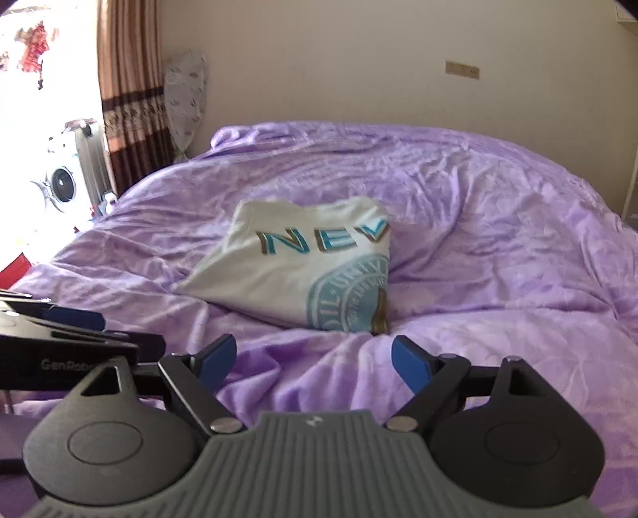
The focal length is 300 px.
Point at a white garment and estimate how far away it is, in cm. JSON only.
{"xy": [289, 265], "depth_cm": 37.1}
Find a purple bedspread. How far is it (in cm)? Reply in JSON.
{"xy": [510, 258], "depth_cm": 41.0}
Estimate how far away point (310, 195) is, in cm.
60.6
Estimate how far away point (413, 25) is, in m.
1.39
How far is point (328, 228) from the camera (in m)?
0.48
